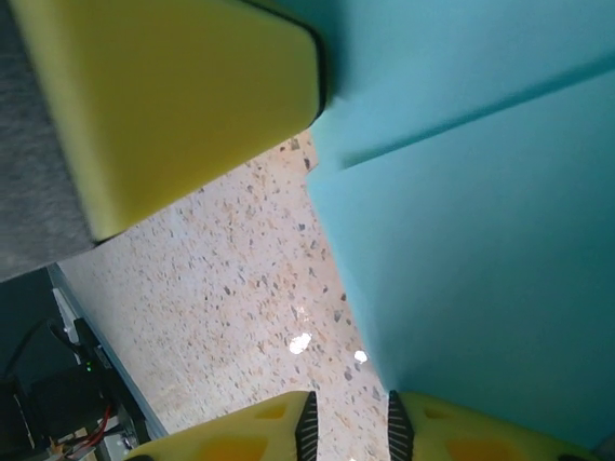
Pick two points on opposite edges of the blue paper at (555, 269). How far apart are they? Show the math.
Real size ≈ 4.8 cm
Endpoints: (498, 113), (614, 430)
Size in the image = √((614 - 498)² + (430 - 113)²) = 338 px
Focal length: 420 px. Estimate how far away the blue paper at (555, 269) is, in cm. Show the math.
Depth = focal length × real size / size in the image = 420 × 4.8 / 338 = 6.0 cm
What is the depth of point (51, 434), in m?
0.399
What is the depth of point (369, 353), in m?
0.098
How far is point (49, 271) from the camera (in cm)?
65.4
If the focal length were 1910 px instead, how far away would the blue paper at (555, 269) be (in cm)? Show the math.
Depth = focal length × real size / size in the image = 1910 × 4.8 / 338 = 27.1 cm
